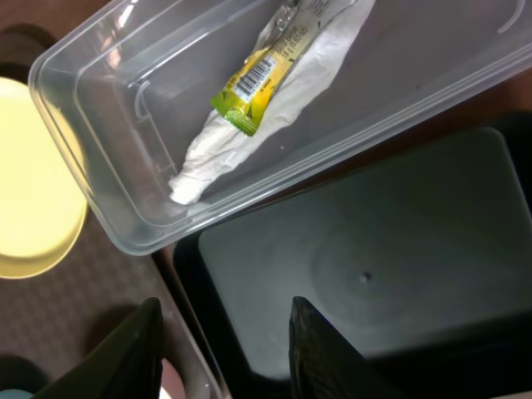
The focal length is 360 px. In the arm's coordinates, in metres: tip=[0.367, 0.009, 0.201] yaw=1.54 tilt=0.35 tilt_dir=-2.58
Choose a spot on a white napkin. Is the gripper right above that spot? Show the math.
White napkin: at (221, 149)
Spot straight below the gripper: (274, 206)
Gap right in the image ≈ -0.039 m
Gap up in the image ≈ 0.047 m
Image right, in the arm's axes = (cos(yaw), sin(yaw)) = (cos(1.54), sin(1.54)) = (0.031, 1.000)
Image up, in the arm's axes = (-sin(yaw), cos(yaw)) = (-1.000, 0.031)
Move = gap right × image right + gap up × image up = -0.039 × (0.031, 1.000) + 0.047 × (-1.000, 0.031) = (-0.048, -0.038) m
Goal = tip + move = (0.367, 0.009) + (-0.048, -0.038) = (0.319, -0.029) m
Length of the move = √((-0.048)² + (-0.038)²) = 0.061 m
Lined up (within 0.02 m)? 0.061 ≥ 0.02, so no
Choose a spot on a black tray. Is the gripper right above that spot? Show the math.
Black tray: at (511, 356)
Spot straight below the gripper: (274, 206)
Gap right in the image ≈ 0.187 m
Gap up in the image ≈ -0.111 m
Image right, in the arm's axes = (cos(yaw), sin(yaw)) = (cos(1.54), sin(1.54)) = (0.031, 1.000)
Image up, in the arm's axes = (-sin(yaw), cos(yaw)) = (-1.000, 0.031)
Move = gap right × image right + gap up × image up = 0.187 × (0.031, 1.000) + (-0.111) × (-1.000, 0.031) = (0.117, 0.184) m
Goal = tip + move = (0.367, 0.009) + (0.117, 0.184) = (0.484, 0.193) m
Length of the move = √(0.117² + 0.184²) = 0.218 m
Lined up (within 0.02 m)? 0.218 ≥ 0.02, so no
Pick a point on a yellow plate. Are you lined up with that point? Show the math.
Yellow plate: at (4, 204)
Spot straight below the gripper: (274, 206)
Gap right in the image ≈ -0.259 m
Gap up in the image ≈ -0.007 m
Image right, in the arm's axes = (cos(yaw), sin(yaw)) = (cos(1.54), sin(1.54)) = (0.031, 1.000)
Image up, in the arm's axes = (-sin(yaw), cos(yaw)) = (-1.000, 0.031)
Move = gap right × image right + gap up × image up = -0.259 × (0.031, 1.000) + (-0.007) × (-1.000, 0.031) = (-0.001, -0.259) m
Goal = tip + move = (0.367, 0.009) + (-0.001, -0.259) = (0.366, -0.250) m
Length of the move = √((-0.001)² + (-0.259)²) = 0.259 m
Lined up (within 0.02 m)? 0.259 ≥ 0.02, so no
